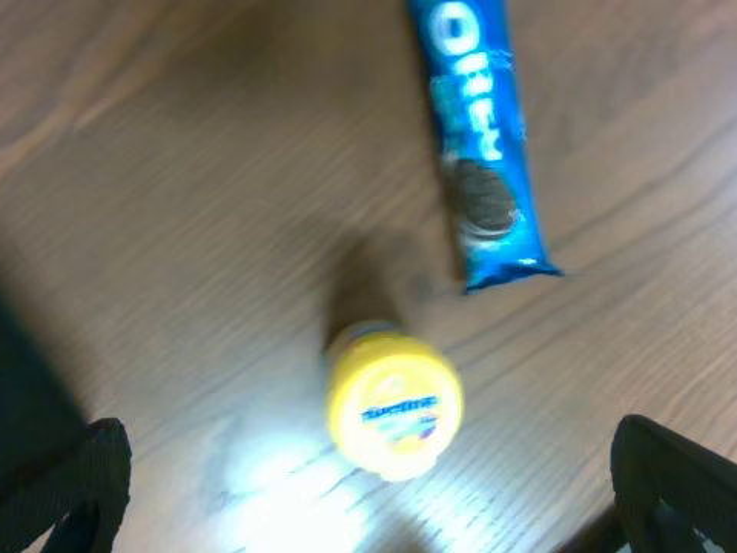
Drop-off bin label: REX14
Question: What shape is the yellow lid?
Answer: Round

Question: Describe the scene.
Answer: A blue Oreo packet and a small container with a yellow lid sit on a brown wood-grain surface. Dark gripper fingers show at the lower left and right corners, and a bright glare reflects off the surface near the bottom. A dark object is partly visible at the left edge.

Question: closer to camera: the yellow tub at (395, 401) or the Oreo pack at (479, 140)? Answer in a sentence.
Answer: The yellow tub is the nearer one.

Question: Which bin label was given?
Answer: REX14

Question: How far off is the point at (160, 298) from whoever took this picture in centimetres? Tell me briefly.
Answer: Somewhere near 28.2 cm.

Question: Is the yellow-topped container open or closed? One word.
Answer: Closed

Question: Is it the point at (650, 527) or the point at (126, 340) that's farther from the camera? Answer in a sentence.
Answer: That would be the point at (126, 340).

Question: Could you check which is nearer to the camera, the point at (498, 269) or the point at (387, 369)? Tell me briefly.
Answer: the point at (387, 369)

